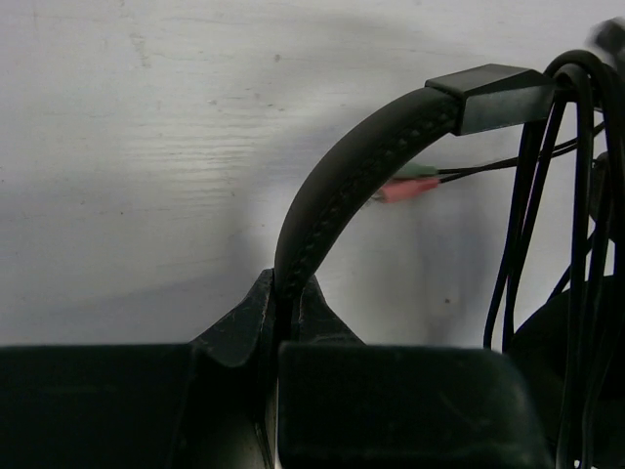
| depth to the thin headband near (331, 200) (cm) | 10 |
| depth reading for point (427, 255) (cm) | 21 |
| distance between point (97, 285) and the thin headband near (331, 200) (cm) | 10 |
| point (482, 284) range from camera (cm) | 23 |
